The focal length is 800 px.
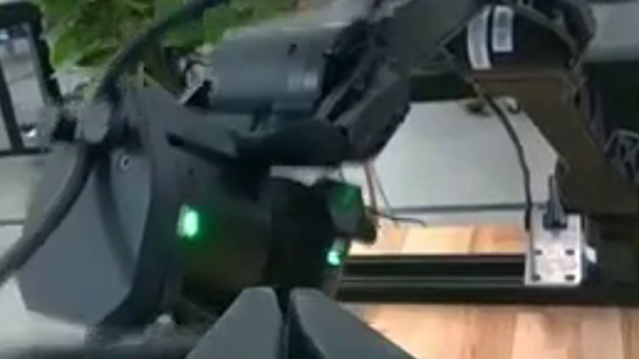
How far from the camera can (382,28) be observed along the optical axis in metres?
0.320

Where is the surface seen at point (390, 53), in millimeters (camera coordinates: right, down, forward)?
(26, -50, 322)

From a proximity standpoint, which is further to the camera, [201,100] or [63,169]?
[201,100]

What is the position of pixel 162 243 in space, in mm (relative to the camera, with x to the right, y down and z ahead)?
(-48, 19, 238)

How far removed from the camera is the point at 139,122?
0.246 m

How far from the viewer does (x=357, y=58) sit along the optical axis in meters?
0.309

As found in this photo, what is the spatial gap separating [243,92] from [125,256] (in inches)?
4.06

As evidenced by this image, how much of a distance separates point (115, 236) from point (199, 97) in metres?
0.112

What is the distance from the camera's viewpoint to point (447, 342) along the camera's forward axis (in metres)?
0.764

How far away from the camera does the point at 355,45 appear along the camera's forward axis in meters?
0.312

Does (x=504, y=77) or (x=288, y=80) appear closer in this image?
(x=288, y=80)

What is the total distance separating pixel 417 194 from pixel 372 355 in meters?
3.456

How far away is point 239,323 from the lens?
0.091m

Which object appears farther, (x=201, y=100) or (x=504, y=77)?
(x=504, y=77)

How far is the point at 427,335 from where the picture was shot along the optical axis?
782 mm

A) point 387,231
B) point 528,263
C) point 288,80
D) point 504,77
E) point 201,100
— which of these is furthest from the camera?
point 387,231

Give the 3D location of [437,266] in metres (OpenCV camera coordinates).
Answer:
(0.122, 0.093, 0.882)

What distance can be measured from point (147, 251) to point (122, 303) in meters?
0.018

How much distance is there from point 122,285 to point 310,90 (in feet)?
0.348

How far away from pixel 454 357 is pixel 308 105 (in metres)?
0.497

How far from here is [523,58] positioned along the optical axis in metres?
0.523

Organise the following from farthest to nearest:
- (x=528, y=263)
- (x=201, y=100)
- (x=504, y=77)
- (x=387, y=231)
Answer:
(x=387, y=231) > (x=528, y=263) > (x=504, y=77) > (x=201, y=100)

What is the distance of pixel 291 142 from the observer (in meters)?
0.286
